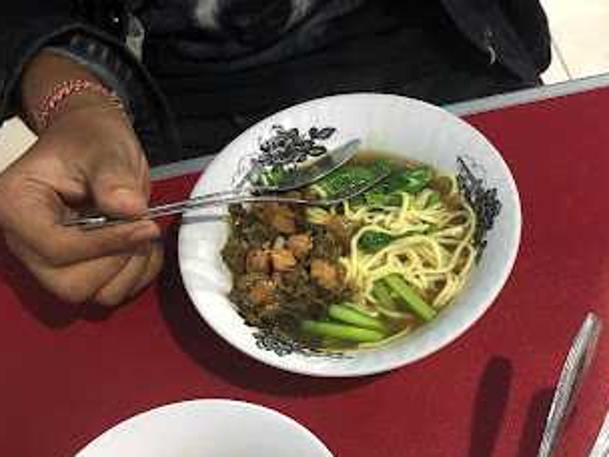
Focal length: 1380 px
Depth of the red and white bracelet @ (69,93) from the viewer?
The depth is 82.6 cm.

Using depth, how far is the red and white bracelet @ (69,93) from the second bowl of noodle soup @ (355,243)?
I'd say 19.5 cm.

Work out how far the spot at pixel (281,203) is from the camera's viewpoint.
It's about 80.0 cm away.

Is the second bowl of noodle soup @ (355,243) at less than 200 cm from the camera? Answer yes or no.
yes

